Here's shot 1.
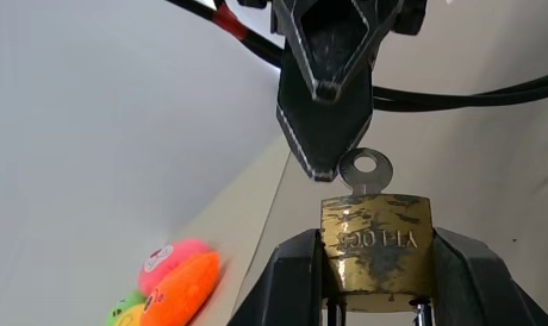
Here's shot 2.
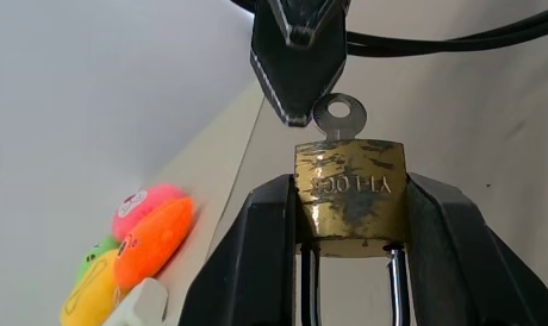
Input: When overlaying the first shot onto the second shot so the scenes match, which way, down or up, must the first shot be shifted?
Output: up
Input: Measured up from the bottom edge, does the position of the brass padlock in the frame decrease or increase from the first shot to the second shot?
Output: increase
